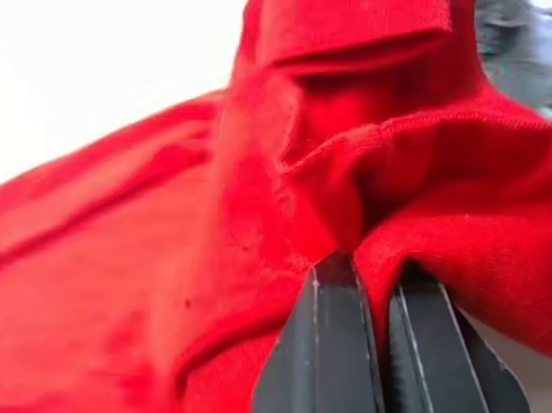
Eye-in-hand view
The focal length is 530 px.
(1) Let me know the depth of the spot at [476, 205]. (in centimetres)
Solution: The depth is 9.0 centimetres.
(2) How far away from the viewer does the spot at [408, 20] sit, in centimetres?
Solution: It's 11.2 centimetres away.
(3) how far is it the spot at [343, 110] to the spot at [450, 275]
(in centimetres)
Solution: Around 4.8 centimetres, point to point.
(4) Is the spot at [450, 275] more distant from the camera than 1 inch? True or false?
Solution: true
